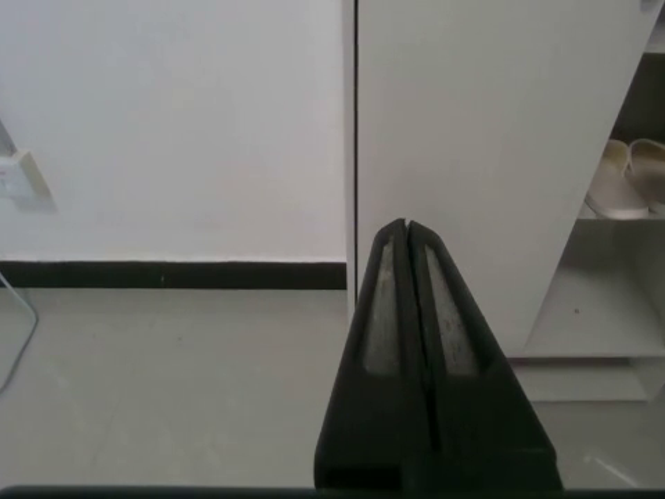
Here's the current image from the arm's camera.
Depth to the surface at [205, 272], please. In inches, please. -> Depth: 35.0 in.
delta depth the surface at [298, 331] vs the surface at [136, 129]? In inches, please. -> I'd say 4.8 in.
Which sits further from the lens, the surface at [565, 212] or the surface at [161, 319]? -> The farther one is the surface at [161, 319].
